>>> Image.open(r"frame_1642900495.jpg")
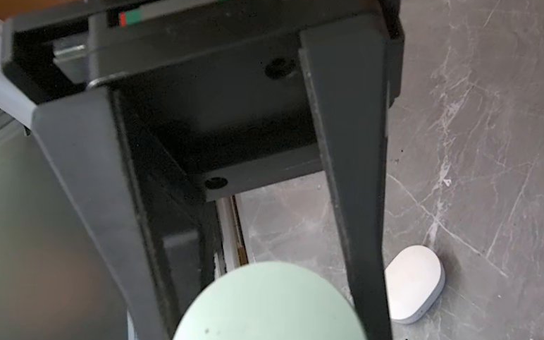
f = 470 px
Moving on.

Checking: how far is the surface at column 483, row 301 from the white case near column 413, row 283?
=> 0.054 m
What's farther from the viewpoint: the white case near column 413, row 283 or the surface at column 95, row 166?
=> the white case near column 413, row 283
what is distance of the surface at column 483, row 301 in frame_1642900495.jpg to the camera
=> 0.338 m
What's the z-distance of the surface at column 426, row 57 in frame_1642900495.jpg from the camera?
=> 0.459 m
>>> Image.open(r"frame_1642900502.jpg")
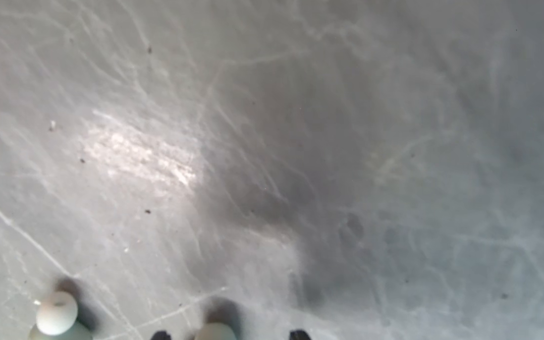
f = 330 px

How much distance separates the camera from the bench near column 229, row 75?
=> 0.075 m
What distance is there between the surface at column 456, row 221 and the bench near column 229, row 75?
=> 0.066 m
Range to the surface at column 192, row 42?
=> 0.071 m
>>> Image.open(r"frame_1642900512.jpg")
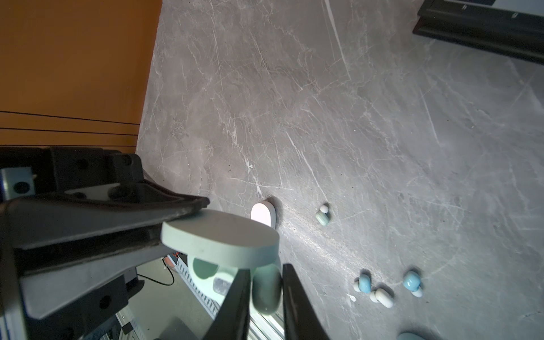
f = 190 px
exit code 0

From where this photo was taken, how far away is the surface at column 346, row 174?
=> 0.271 m
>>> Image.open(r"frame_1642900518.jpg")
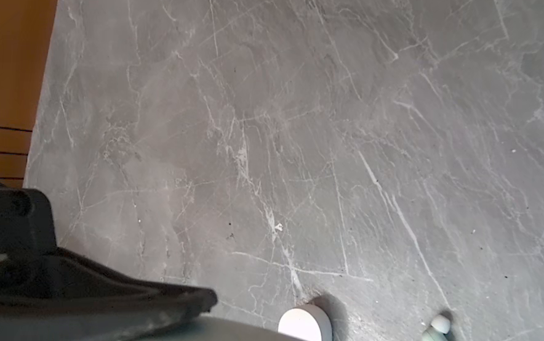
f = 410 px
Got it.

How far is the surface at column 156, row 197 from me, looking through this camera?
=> 0.441 m
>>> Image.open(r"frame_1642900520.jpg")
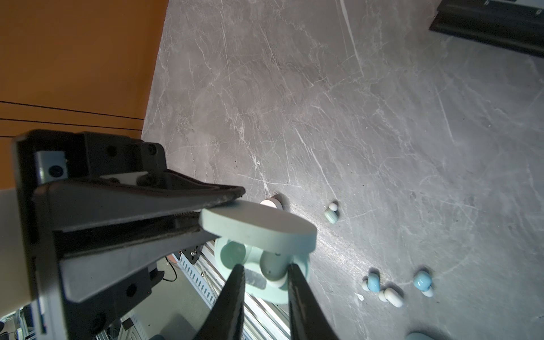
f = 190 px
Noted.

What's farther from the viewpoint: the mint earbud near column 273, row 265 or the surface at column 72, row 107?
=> the surface at column 72, row 107
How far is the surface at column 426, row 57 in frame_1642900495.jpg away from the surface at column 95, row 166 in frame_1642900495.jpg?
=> 0.410 m
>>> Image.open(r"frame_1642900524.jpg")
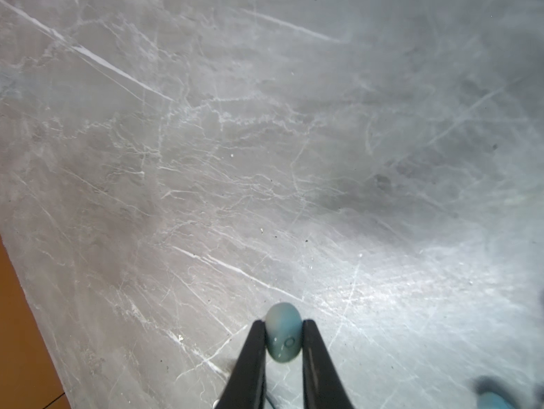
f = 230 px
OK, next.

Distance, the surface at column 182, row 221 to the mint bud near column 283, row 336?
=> 0.143 m
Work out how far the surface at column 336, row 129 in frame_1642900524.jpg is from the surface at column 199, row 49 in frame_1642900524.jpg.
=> 0.107 m
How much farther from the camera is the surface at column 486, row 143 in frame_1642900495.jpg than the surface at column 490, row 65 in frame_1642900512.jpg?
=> 0.194 m
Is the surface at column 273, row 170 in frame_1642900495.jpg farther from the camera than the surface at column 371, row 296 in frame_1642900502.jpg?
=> yes
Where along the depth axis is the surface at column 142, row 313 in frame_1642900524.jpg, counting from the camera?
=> 0.265 m
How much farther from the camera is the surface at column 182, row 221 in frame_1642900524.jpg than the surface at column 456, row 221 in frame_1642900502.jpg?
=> 0.110 m
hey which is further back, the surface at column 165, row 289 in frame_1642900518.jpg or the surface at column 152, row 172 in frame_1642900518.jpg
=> the surface at column 152, row 172 in frame_1642900518.jpg
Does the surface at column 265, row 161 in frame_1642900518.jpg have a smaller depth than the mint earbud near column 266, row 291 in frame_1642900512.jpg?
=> no
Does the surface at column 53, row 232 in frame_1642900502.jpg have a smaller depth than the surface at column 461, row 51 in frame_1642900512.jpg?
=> yes
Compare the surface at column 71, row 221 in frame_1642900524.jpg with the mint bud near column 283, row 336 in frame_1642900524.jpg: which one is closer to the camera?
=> the mint bud near column 283, row 336 in frame_1642900524.jpg
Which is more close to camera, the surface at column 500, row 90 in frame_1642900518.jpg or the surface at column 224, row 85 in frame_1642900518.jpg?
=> the surface at column 500, row 90 in frame_1642900518.jpg
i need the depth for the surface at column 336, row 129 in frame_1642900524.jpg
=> 0.125 m
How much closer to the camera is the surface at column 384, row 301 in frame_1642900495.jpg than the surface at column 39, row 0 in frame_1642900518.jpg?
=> 0.481 m
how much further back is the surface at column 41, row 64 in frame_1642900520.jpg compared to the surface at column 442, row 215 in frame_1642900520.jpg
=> 0.175 m
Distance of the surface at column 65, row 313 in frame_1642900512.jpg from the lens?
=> 0.095 m
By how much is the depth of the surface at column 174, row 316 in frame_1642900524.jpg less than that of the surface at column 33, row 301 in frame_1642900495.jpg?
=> 0.374 m
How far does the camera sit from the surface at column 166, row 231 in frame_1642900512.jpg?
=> 0.084 m
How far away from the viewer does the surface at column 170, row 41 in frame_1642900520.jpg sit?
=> 0.468 m
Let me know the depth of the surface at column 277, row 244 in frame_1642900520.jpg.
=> 0.075 m
